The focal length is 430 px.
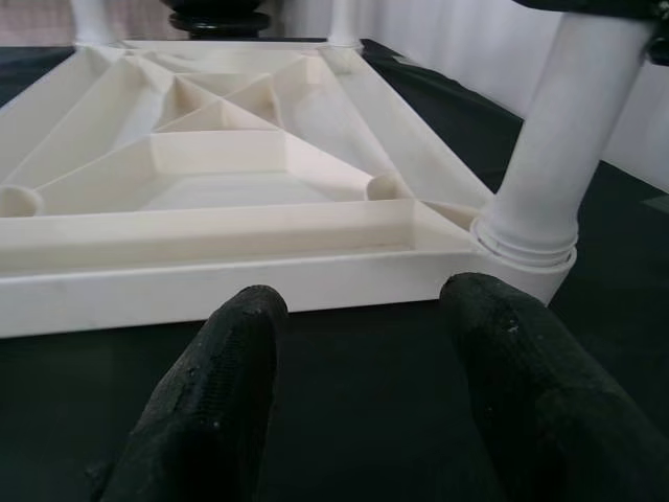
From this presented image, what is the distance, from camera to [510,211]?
8.28 inches

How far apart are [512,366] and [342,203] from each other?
0.176 m

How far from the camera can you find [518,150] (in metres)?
0.203

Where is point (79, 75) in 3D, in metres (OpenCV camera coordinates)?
(-0.253, -0.172, 0.420)

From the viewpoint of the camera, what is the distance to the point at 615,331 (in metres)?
0.220

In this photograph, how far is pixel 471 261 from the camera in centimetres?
21.6

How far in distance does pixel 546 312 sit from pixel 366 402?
0.376ft

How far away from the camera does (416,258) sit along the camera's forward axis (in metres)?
0.208

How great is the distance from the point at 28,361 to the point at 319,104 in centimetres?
34.6

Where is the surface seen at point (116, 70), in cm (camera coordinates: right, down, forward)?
(-21.4, -17.5, 41.5)

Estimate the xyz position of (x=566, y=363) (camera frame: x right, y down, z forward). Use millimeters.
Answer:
(34, 17, 63)

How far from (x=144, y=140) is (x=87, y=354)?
159 mm

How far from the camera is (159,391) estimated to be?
63 millimetres

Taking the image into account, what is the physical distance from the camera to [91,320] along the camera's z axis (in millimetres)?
198

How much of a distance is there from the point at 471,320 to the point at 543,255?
151 millimetres

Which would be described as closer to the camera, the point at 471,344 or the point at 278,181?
the point at 471,344

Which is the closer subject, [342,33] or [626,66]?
[626,66]

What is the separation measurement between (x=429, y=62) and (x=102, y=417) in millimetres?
692

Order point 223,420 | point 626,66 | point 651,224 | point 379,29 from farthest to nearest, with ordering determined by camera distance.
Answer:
point 379,29
point 651,224
point 626,66
point 223,420

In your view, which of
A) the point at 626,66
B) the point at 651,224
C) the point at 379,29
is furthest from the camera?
the point at 379,29

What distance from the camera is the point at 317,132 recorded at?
1.235ft

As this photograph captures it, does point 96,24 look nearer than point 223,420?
No

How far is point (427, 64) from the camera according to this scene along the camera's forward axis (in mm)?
698
